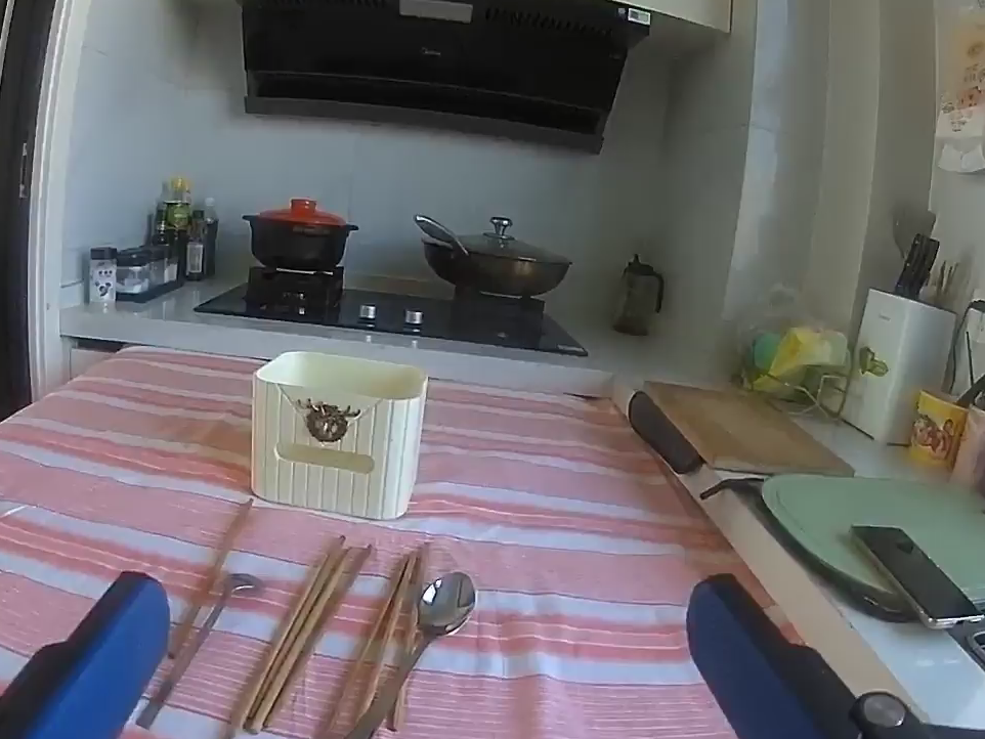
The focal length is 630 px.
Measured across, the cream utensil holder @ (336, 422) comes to 16.2cm.
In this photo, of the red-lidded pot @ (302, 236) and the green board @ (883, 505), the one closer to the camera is the green board.
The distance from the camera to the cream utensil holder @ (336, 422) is 57.7cm.
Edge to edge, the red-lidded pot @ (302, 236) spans 20.6cm.
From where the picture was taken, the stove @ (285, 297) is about 127.4cm away.
